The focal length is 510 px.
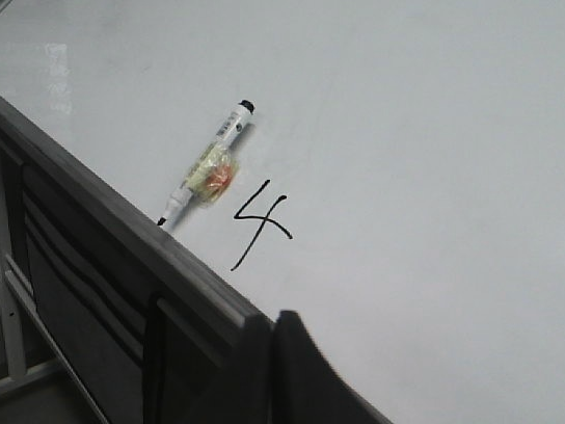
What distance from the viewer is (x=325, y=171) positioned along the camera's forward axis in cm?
39.7

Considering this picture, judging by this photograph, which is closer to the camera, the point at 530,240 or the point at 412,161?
the point at 530,240

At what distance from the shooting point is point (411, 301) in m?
0.323

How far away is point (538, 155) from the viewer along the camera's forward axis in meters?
0.332

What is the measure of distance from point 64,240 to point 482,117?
0.535 meters

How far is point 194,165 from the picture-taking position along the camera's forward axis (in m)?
0.438

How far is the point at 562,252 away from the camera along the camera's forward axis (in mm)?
303

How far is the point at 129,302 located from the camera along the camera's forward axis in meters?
0.576

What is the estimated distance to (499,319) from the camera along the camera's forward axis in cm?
29.9

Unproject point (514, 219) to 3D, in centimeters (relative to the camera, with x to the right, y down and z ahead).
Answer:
(14.5, 0.5, 32.1)

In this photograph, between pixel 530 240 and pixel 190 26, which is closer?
pixel 530 240

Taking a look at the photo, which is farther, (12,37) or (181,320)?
(12,37)

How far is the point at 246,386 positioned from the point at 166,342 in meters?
0.490

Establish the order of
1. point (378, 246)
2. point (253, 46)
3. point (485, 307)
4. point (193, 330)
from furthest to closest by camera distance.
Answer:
point (253, 46) > point (193, 330) > point (378, 246) > point (485, 307)

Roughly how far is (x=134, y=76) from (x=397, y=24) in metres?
0.300

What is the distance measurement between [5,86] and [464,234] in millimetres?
645

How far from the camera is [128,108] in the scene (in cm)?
55.3

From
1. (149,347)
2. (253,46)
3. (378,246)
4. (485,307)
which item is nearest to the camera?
(485,307)

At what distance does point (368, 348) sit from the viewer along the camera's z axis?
1.047ft

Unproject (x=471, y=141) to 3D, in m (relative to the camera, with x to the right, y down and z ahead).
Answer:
(0.131, -0.049, 0.356)

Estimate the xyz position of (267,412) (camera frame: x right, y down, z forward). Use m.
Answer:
(-0.002, 0.030, 0.078)

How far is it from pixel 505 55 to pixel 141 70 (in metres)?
0.383

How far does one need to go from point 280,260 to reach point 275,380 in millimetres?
282
